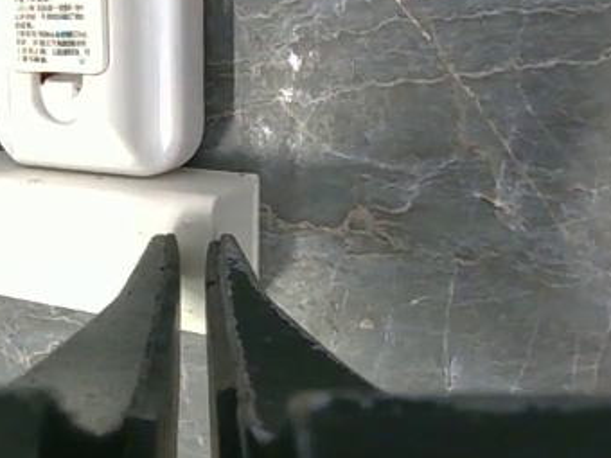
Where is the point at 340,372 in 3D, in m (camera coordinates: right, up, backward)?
(0.003, -0.016, -0.088)

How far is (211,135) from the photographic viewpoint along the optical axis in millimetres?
169

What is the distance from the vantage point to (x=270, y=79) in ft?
0.531

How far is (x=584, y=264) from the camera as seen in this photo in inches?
6.06

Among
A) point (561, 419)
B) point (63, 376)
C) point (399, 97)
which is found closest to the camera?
point (561, 419)

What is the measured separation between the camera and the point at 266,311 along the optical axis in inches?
4.13

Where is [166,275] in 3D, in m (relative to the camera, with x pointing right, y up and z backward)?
(-0.022, -0.007, -0.118)

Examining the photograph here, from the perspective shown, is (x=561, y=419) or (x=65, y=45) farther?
(x=65, y=45)

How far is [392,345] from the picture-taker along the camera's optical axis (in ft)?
0.558

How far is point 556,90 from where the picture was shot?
147mm

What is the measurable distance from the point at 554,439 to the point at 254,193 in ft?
0.434

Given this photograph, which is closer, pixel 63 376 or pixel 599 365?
pixel 63 376

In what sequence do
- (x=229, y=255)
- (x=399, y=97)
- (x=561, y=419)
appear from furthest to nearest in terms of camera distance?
(x=399, y=97), (x=229, y=255), (x=561, y=419)

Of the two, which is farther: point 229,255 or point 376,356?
point 376,356

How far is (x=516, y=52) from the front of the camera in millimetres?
147

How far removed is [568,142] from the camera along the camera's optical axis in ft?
0.487

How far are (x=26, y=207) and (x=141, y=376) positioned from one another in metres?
0.088

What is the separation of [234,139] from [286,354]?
0.085 m

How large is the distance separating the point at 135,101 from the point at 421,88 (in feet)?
0.184

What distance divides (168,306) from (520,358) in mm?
83

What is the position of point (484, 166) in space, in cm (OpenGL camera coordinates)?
(3.4, 1.2, -15.4)

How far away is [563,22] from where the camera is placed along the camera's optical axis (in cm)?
14.3

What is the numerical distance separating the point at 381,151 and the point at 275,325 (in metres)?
0.068
